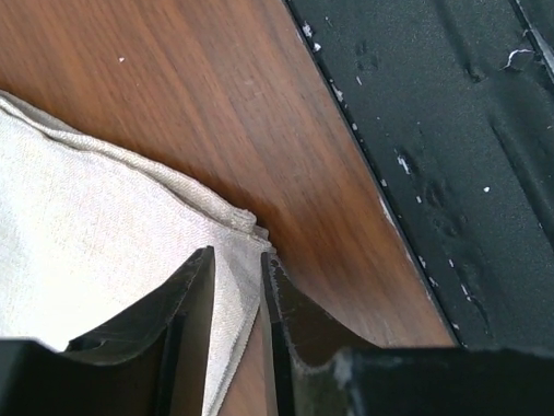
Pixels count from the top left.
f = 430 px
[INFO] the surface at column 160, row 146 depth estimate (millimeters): 177
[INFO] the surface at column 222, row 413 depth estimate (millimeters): 195
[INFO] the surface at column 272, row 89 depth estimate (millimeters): 159
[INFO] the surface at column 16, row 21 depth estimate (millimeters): 186
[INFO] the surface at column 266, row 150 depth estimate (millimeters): 164
